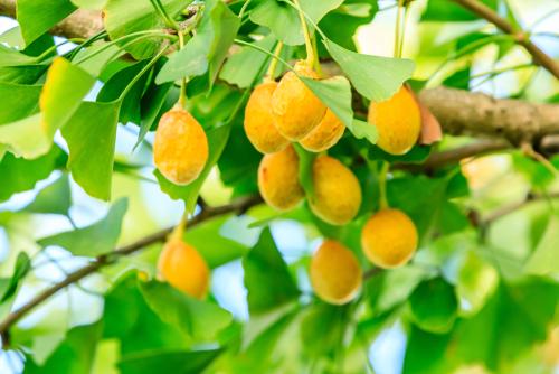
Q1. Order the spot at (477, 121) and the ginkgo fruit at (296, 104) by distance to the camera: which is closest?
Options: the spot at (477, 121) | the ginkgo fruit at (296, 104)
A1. the ginkgo fruit at (296, 104)

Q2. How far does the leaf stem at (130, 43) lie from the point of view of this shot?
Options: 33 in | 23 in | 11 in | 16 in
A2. 23 in

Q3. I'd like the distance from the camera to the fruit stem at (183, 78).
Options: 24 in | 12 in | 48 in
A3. 24 in

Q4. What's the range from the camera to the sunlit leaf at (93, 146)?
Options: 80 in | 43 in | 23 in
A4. 23 in

